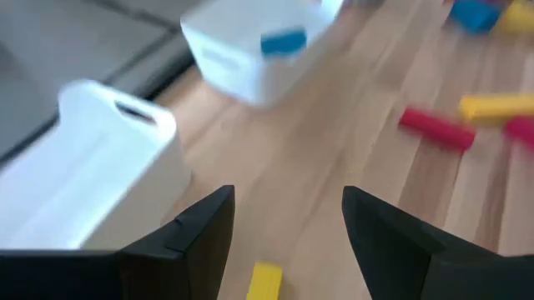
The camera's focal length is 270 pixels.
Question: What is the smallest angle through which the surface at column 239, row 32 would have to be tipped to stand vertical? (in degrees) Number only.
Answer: 4

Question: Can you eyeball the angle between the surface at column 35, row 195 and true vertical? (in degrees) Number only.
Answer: 7

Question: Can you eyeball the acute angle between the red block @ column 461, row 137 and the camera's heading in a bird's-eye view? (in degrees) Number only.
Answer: 52

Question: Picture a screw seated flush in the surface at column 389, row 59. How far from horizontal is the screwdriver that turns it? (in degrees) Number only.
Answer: 90

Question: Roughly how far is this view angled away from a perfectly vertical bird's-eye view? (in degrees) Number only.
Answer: 35

